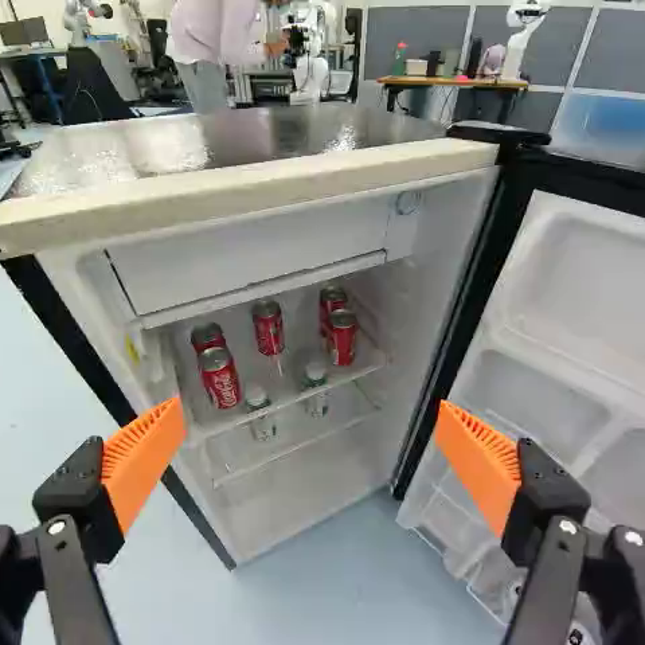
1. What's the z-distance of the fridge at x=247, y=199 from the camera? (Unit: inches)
Looks like 9.8 in.
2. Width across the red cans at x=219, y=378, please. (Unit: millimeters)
Somewhere near 57 mm.
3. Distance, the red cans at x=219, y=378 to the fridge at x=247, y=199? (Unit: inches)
Close to 13.1 in.
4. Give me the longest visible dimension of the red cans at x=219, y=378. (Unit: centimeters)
Roughly 11.1 cm at its longest.
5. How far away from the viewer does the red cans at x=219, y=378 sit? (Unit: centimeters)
The camera is 51.5 cm from the red cans at x=219, y=378.
